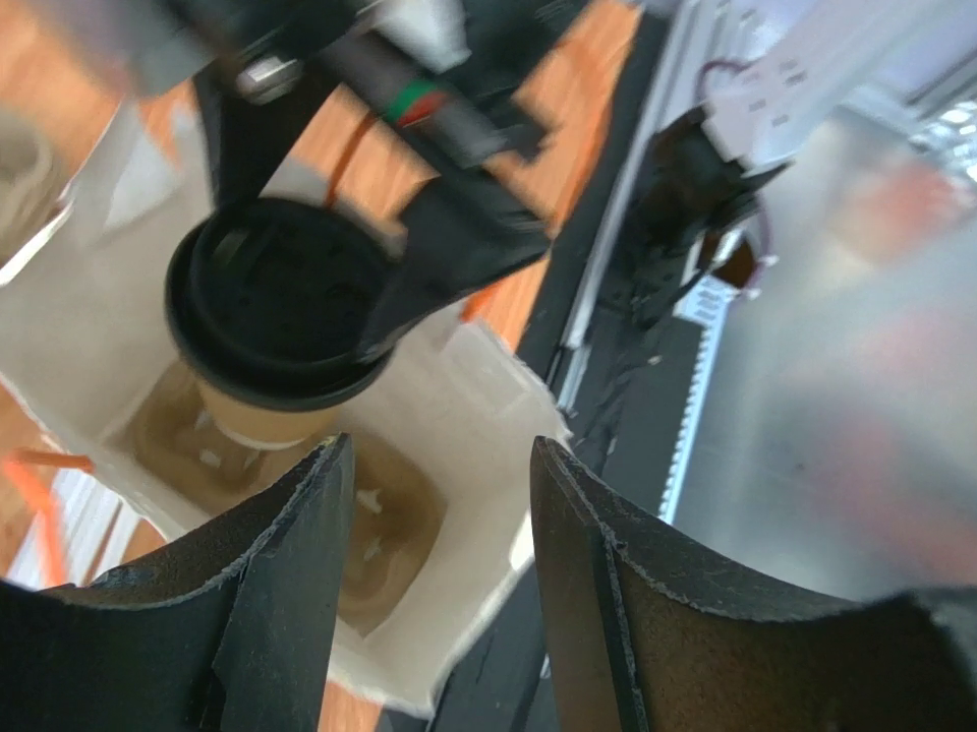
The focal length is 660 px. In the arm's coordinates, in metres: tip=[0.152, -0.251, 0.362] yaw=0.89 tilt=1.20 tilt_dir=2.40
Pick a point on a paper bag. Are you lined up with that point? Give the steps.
Paper bag: at (62, 328)
Where the gripper would land if lowered straight down: (358, 548)
Gap right in the picture ≈ -0.156 m
Gap up in the picture ≈ 0.087 m
Picture right, in the arm's axes = (cos(yaw), sin(yaw)) = (cos(0.89), sin(0.89)) = (0.629, 0.777)
Picture up, in the arm's axes = (-sin(yaw), cos(yaw)) = (-0.777, 0.629)
Move = gap right · picture right + gap up · picture up = -0.156 · (0.629, 0.777) + 0.087 · (-0.777, 0.629) = (-0.166, -0.066) m
Target = tip + move = (0.152, -0.251) + (-0.166, -0.066) = (-0.014, -0.317) m
Length of the move = √((-0.166)² + (-0.066)²) = 0.179 m
Lined up (within 0.02 m)? 0.179 ≥ 0.02, so no
